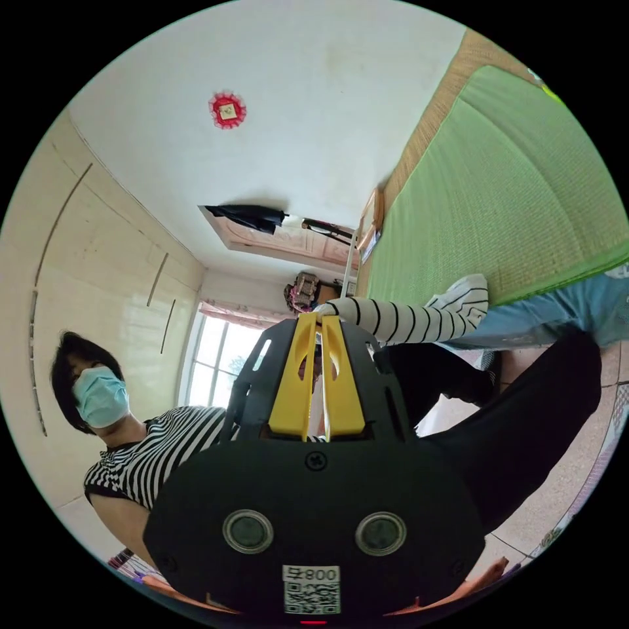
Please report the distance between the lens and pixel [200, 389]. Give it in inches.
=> Roughly 131 in
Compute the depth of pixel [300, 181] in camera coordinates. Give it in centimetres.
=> Roughly 111 cm
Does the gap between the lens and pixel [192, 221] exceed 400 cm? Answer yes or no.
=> No
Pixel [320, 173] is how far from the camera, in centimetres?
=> Roughly 101 cm
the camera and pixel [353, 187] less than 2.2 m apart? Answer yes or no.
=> Yes
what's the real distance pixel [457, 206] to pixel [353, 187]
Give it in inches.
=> Roughly 38 in
